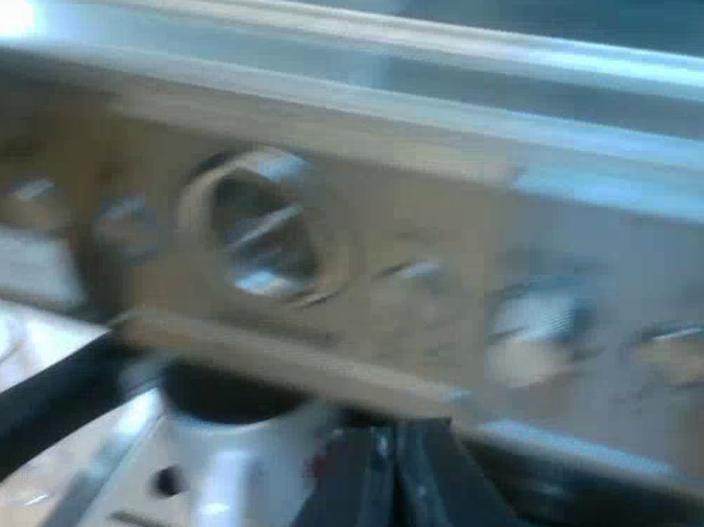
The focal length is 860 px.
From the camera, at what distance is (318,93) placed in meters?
0.197

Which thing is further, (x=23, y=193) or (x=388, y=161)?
(x=23, y=193)

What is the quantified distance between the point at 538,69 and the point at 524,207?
0.105ft

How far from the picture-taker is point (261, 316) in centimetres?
24.7

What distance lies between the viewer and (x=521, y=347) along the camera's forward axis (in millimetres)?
216

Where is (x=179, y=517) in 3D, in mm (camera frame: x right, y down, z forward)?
(-84, 125, 424)

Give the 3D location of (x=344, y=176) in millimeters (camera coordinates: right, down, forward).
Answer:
(-2, -20, 204)

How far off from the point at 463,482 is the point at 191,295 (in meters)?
0.171

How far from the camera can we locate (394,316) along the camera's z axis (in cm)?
22.7

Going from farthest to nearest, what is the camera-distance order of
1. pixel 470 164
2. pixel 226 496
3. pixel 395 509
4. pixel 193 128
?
pixel 226 496 → pixel 193 128 → pixel 470 164 → pixel 395 509

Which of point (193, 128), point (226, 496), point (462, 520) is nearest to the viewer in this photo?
point (462, 520)

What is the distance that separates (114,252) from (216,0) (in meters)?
0.078

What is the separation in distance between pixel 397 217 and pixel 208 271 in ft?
0.214

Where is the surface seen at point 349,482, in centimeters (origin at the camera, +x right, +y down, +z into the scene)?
(0.0, 2.5, 9.7)

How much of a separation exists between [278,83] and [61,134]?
6.7 cm

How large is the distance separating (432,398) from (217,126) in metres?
0.095

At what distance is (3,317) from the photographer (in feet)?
1.508

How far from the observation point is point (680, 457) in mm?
220

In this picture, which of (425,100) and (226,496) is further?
(226,496)

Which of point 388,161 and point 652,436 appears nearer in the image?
point 388,161

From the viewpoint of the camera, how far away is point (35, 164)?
0.793 ft

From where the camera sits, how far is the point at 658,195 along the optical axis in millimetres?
177

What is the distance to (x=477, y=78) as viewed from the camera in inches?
7.75
